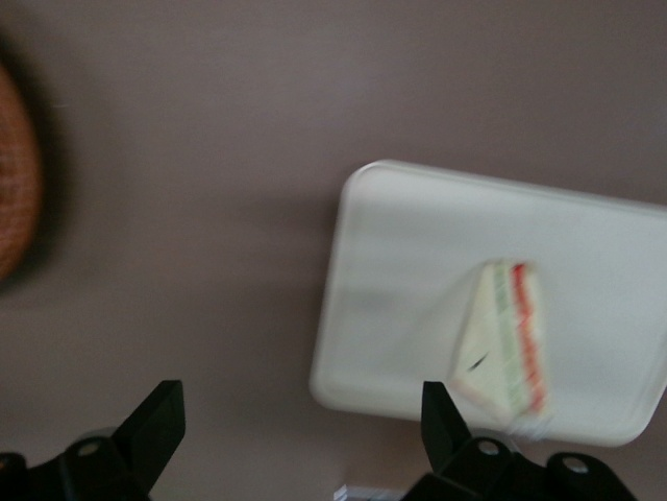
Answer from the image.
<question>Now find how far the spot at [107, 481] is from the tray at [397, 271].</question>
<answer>About 33.7 cm</answer>
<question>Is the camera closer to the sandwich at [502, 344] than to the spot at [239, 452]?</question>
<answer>Yes</answer>
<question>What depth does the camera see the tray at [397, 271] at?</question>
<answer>About 40.4 cm</answer>
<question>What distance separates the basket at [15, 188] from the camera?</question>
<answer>About 33.1 cm</answer>
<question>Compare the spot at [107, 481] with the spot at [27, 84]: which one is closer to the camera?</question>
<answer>The spot at [107, 481]</answer>
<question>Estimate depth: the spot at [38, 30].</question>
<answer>About 34.1 cm</answer>
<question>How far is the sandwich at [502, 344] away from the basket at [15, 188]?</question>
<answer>About 44.6 cm</answer>
